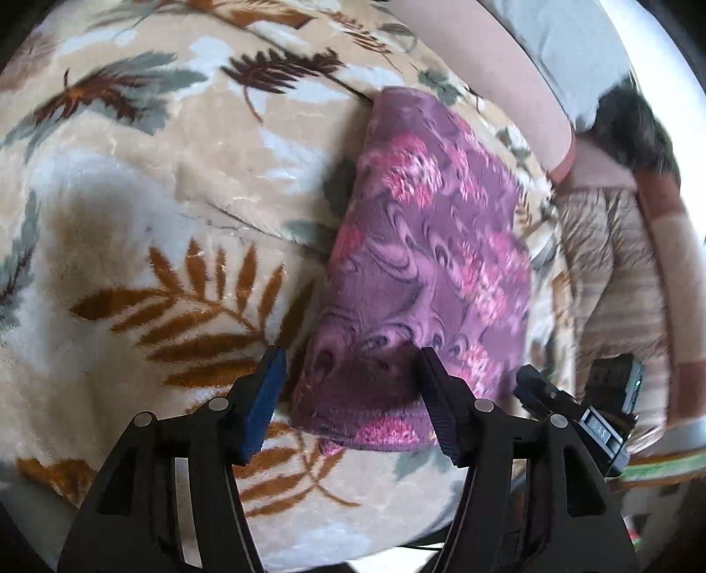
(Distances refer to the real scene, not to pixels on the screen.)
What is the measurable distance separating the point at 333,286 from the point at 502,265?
16.9 cm

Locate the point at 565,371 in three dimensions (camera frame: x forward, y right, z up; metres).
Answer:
(0.396, 0.430, -0.163)

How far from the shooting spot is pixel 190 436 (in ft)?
0.19

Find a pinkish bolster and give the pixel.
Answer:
(486, 66)

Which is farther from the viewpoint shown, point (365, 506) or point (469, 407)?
point (365, 506)

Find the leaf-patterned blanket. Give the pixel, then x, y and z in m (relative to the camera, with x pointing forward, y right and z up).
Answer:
[146,199], at (0.102, -0.102, 0.045)

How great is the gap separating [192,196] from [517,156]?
652 mm

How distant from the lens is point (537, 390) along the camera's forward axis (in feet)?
0.57

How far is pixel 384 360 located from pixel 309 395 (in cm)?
3.7

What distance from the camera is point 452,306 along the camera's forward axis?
150mm

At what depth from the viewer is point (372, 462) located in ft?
0.51

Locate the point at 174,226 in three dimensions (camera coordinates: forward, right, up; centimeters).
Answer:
(11.4, -8.8, 3.2)

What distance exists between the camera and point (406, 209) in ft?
0.47

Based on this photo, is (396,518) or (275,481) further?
(396,518)

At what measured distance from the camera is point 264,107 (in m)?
0.16

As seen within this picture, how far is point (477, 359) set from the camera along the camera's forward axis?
16.2cm

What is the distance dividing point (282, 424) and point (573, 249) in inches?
31.03

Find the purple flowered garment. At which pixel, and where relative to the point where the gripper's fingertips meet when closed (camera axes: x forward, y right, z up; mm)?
(424, 265), offset (11, 40, 48)

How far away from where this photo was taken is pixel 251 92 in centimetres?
15.8

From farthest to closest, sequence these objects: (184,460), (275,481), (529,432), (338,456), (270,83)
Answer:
1. (270,83)
2. (338,456)
3. (275,481)
4. (184,460)
5. (529,432)
